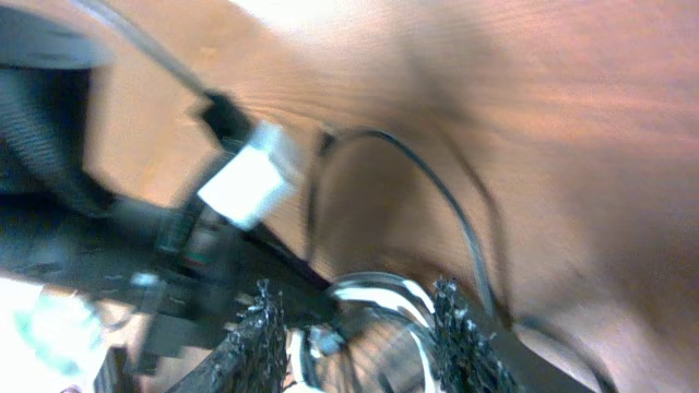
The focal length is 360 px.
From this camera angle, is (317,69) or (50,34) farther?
(317,69)

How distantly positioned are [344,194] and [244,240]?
0.401 feet

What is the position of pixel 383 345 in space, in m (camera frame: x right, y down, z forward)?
(0.023, 0.092, 0.215)

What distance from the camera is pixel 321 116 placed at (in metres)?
0.371

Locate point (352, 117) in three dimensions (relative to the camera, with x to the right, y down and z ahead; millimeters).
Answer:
(6, -72, 330)

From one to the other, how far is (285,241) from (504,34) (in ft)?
0.797

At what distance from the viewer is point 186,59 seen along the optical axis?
0.842 m

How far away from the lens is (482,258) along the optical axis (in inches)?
7.52

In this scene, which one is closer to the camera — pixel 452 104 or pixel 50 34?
pixel 50 34

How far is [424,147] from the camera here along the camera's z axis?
0.251 meters

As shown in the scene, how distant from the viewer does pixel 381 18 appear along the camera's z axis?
35.7cm

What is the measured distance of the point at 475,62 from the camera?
0.246 m

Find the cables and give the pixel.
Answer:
(378,294)

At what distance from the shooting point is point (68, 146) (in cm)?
15.1

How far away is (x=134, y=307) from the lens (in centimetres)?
17.6

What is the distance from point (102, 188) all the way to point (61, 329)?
86.9 cm

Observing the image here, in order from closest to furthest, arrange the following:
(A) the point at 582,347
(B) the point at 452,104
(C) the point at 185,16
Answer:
(A) the point at 582,347
(B) the point at 452,104
(C) the point at 185,16

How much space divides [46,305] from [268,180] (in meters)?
0.916
